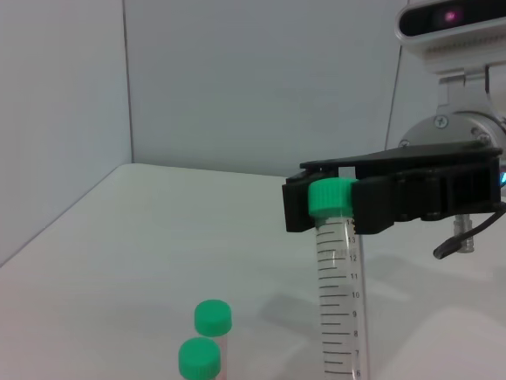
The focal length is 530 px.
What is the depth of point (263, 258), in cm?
58.6
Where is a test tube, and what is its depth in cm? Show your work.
Pixel: (201, 353)
Opposite edges: (181, 373), (218, 373)
Apparent size = 218 - 181 = 37 px
Actual size ≈ 1.9 cm
Distance from the camera = focal length * actual size / apparent size = 530 * 1.9 / 37 = 27.2 cm
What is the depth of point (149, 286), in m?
0.528
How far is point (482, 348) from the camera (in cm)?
45.7
